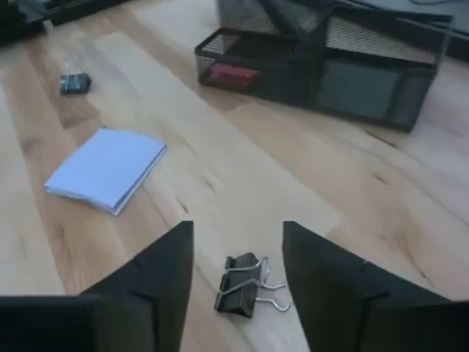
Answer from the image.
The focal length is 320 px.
Dragging the organizer at <342, 62> to the left in the image: toward the centre or away from the centre?
[1] away from the centre [2] toward the centre
[2] toward the centre
After spinning the image a full circle, would the organizer at <342, 62> lie right or left of centre?
[1] left [2] right
[2] right
